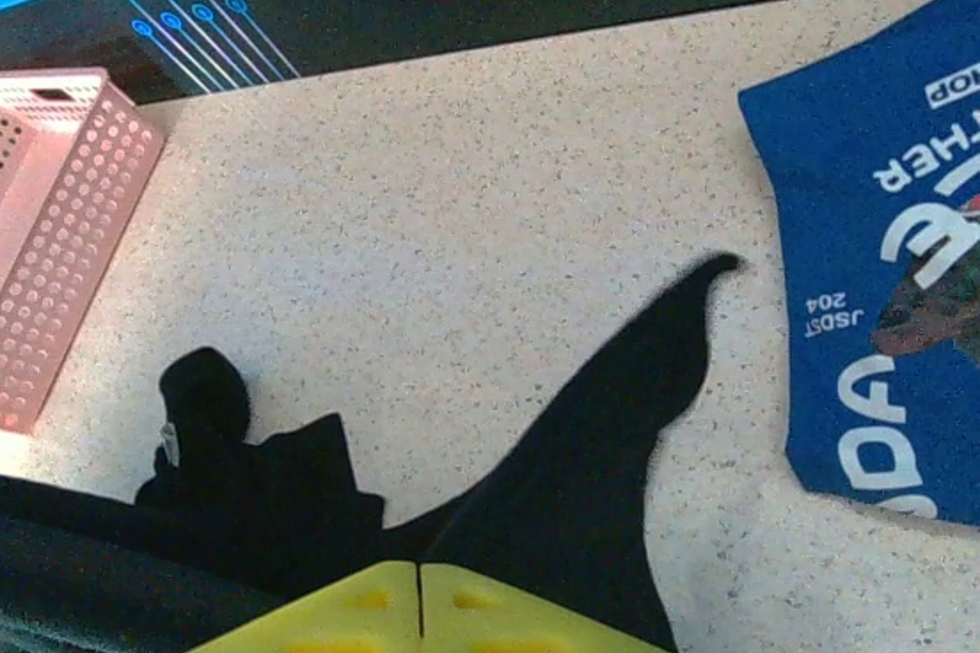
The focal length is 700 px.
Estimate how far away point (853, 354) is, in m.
0.305
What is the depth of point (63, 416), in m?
0.594
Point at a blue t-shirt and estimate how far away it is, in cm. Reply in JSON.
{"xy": [867, 133], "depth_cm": 31.2}
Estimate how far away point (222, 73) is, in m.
0.623
